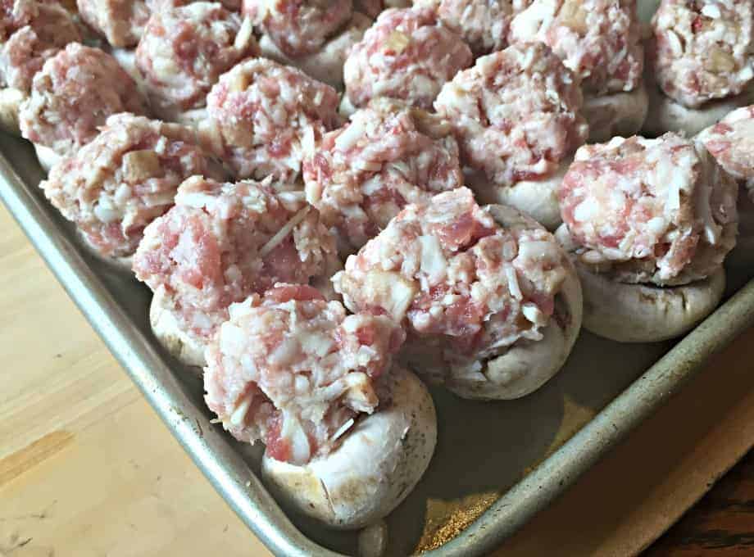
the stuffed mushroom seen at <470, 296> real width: 5 centimeters.
